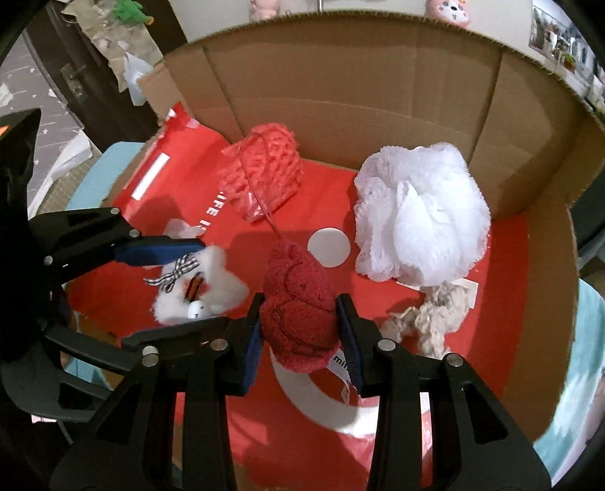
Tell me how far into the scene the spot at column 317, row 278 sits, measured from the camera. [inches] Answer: ~4.4 in
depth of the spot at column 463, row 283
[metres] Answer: ~0.138 m
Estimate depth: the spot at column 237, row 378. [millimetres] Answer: ~63 mm
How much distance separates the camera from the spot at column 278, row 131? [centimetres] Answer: ~16.4 cm
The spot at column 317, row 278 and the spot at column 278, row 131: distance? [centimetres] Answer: ~11.8 cm
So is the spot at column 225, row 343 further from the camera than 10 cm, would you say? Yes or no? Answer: no
